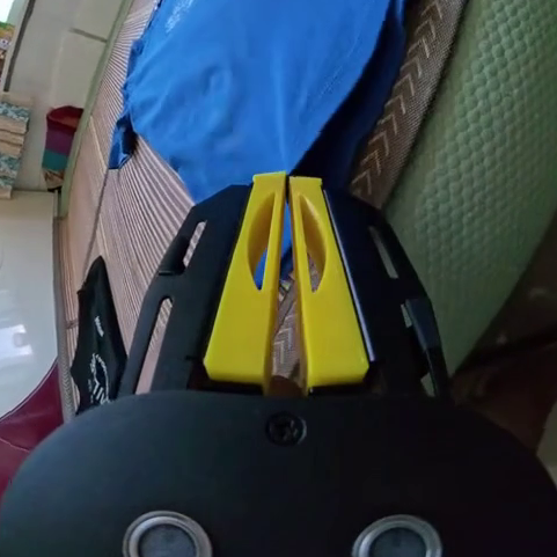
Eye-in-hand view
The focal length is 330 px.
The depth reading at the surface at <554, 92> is 15.6 cm.
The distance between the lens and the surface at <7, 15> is 122.8 cm.
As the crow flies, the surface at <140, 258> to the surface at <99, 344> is 36.0 cm.
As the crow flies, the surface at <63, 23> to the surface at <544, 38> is 236.9 cm.
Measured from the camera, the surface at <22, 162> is 173.3 cm away.
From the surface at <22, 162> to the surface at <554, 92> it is 258.7 cm.
